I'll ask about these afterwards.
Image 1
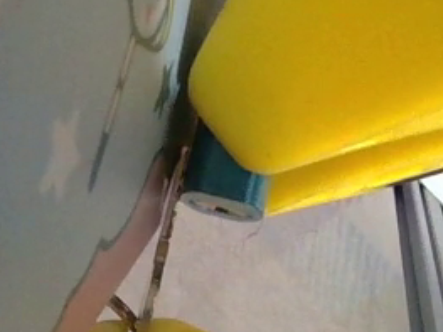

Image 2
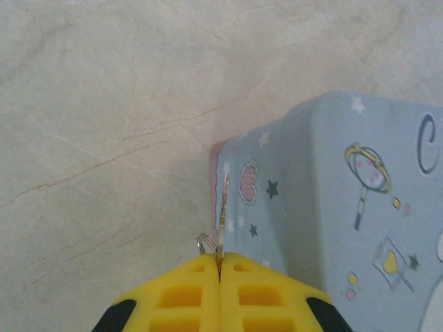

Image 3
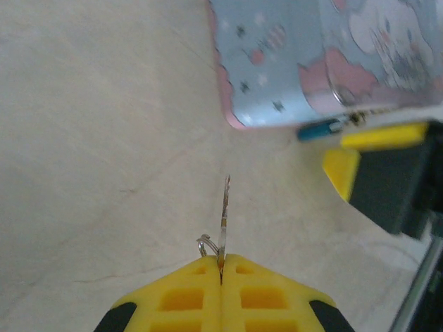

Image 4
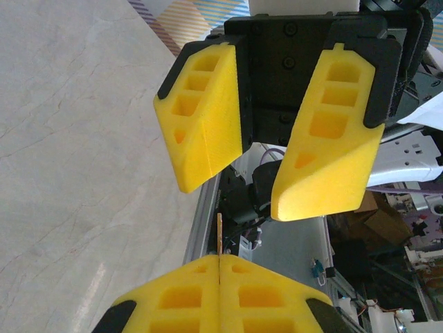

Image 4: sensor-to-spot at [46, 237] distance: 259 mm
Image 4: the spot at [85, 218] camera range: 296 mm
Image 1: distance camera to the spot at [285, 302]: 303 mm
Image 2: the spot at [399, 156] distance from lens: 88 mm
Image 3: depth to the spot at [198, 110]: 162 mm
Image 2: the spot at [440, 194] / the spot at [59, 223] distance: 146 mm
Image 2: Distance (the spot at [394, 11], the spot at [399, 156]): 222 mm
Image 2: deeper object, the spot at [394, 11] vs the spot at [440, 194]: the spot at [394, 11]
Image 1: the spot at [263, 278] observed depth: 301 mm
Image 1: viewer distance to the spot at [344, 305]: 347 mm
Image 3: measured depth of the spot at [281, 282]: 72 mm
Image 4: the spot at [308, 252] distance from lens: 779 mm
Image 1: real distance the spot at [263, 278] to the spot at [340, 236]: 114 mm
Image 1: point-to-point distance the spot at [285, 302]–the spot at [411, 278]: 194 mm
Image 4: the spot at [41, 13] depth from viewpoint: 348 mm
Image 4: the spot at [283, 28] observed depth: 121 mm
